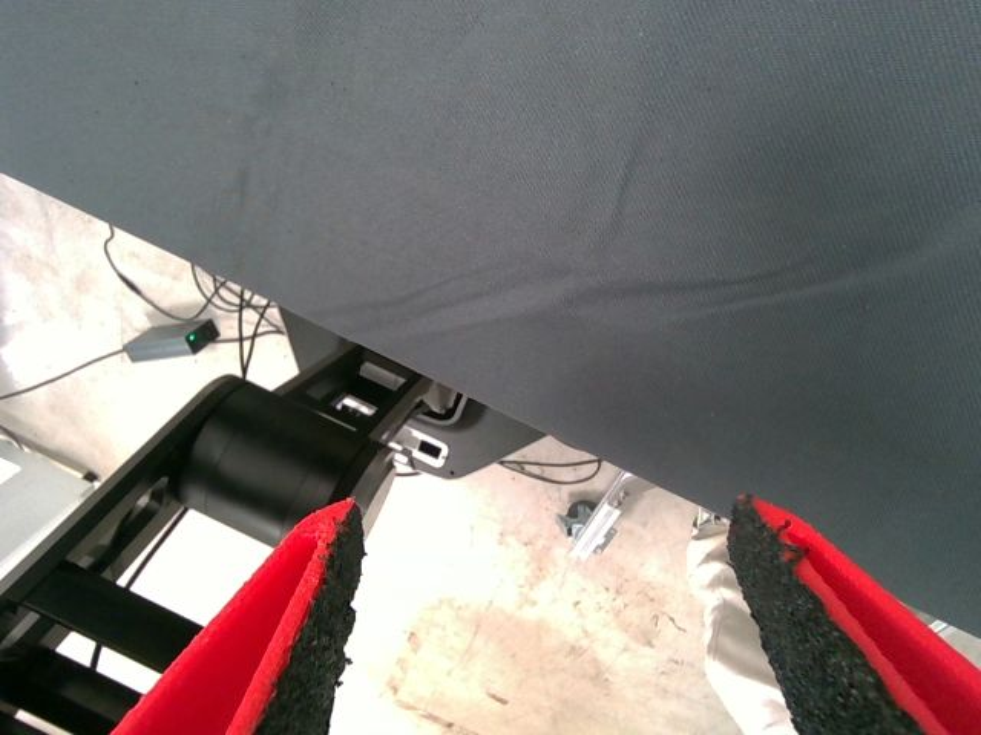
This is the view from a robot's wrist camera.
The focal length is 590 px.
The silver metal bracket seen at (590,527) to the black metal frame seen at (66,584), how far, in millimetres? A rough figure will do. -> They're about 1112 mm apart.
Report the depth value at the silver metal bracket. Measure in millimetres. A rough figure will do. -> That's 1365 mm.
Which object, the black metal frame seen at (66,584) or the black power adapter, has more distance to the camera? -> Farther: the black power adapter
